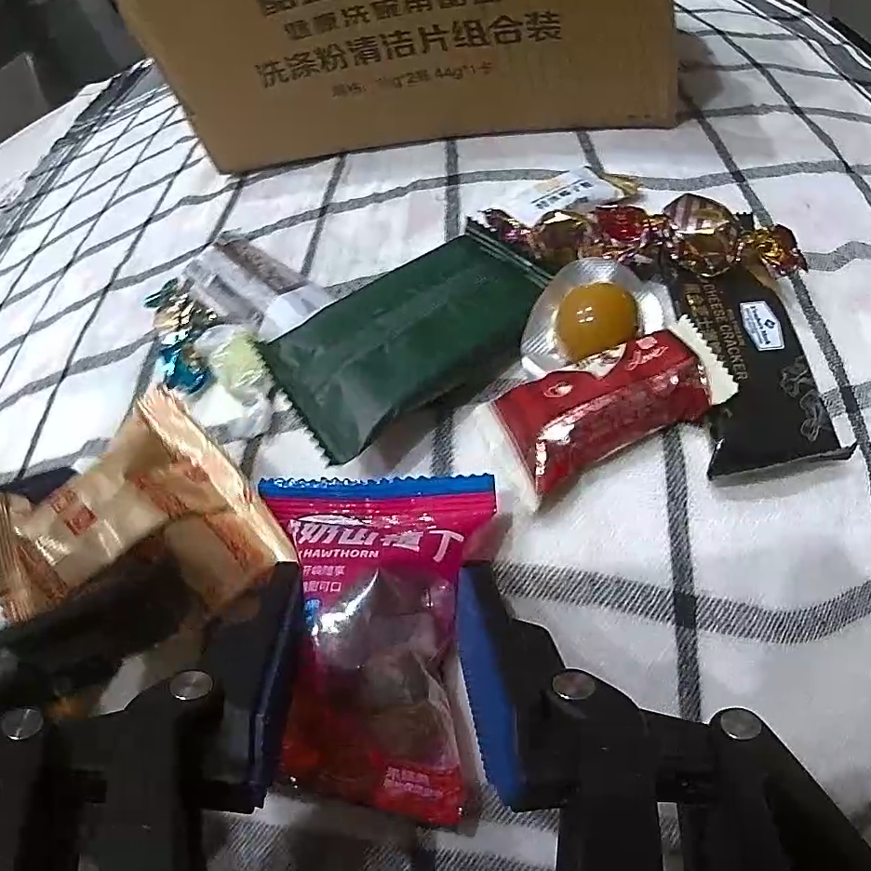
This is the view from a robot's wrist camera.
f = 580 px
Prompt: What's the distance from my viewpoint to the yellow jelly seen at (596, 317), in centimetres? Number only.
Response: 14.5

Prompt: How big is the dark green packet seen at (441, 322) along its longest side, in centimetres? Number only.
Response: 8.2

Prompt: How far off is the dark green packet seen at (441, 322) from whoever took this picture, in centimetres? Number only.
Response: 15.9

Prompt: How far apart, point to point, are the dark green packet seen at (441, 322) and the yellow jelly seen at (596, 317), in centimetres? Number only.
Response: 4.3

